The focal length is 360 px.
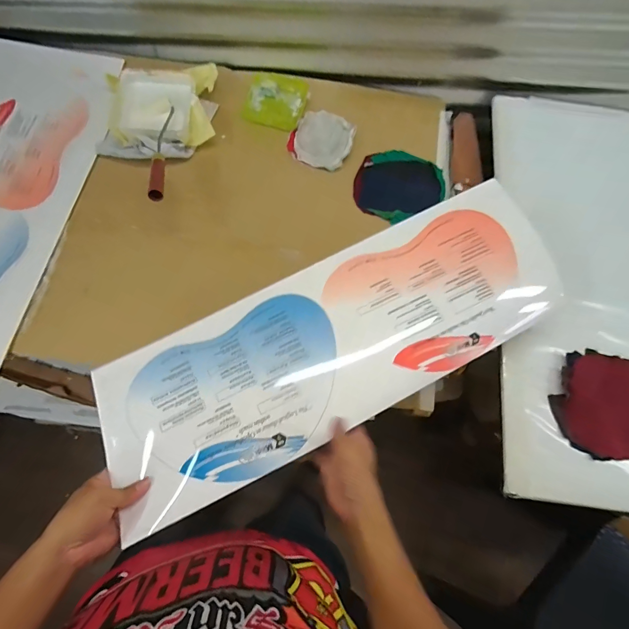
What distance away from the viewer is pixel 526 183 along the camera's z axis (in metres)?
0.78

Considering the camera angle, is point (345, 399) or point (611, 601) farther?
point (611, 601)

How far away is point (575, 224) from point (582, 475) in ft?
1.59

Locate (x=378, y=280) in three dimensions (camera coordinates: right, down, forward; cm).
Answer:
(9.5, -5.0, 53.1)

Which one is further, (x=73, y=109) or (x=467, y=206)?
(x=73, y=109)

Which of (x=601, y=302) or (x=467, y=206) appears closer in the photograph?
(x=467, y=206)

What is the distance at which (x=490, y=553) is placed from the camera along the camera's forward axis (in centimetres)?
109.5

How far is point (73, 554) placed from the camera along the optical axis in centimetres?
38.4

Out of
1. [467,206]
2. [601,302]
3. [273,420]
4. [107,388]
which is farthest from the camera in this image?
[601,302]

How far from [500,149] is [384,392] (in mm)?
659

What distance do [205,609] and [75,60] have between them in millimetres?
1239

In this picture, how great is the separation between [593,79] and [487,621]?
1402 mm

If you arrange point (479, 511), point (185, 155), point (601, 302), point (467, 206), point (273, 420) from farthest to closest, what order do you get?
point (479, 511), point (185, 155), point (601, 302), point (467, 206), point (273, 420)

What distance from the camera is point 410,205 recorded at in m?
0.75

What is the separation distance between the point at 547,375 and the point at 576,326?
0.12 metres

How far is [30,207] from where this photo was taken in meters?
0.72

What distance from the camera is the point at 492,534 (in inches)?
43.14

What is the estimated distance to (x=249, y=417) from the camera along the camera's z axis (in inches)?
18.37

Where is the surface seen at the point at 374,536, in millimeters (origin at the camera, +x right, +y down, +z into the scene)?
(66, 244, 391)

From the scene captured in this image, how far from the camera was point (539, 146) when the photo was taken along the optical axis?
79.5cm

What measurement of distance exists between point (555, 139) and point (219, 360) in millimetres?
863

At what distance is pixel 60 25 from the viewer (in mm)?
761

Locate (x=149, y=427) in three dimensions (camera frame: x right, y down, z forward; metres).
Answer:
(-0.225, 0.154, 0.484)
